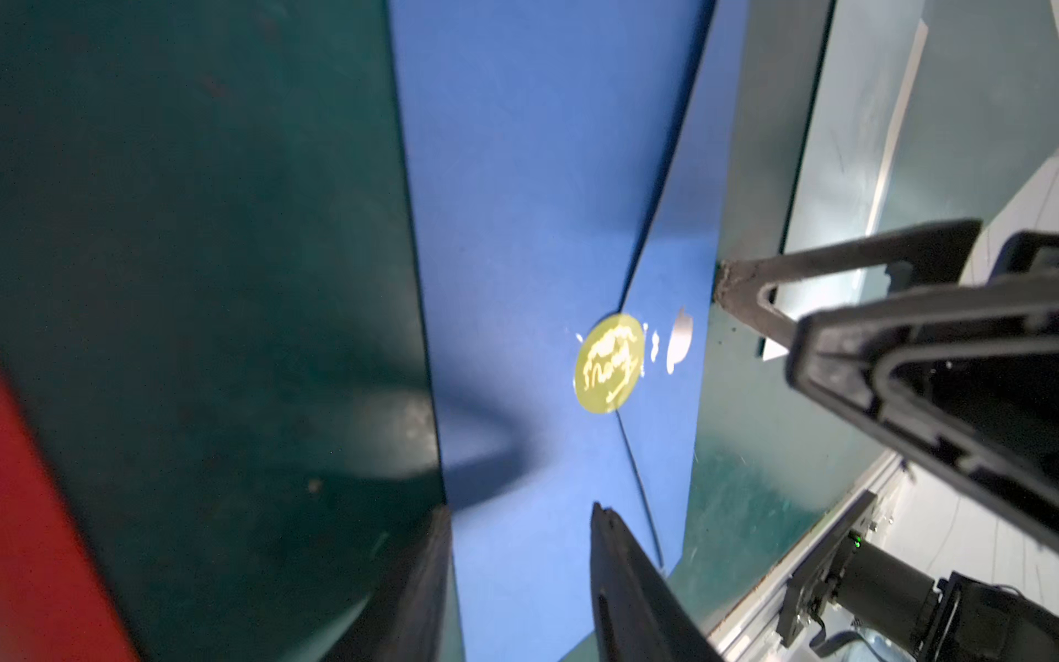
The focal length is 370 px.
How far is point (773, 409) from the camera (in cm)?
20.5
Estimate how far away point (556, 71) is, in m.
0.084
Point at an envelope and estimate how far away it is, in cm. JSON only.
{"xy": [568, 106], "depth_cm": 8.8}
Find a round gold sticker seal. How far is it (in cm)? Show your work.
Pixel: (608, 366)
Endpoints: (595, 412), (624, 314)
Apparent size = sqrt((624 - 595)^2 + (412 - 314)^2) = 102 px
Physical size ≈ 3.0 cm
Distance = focal length * physical size / apparent size = 370 * 3.0 / 102 = 10.9 cm
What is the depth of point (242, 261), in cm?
6.1
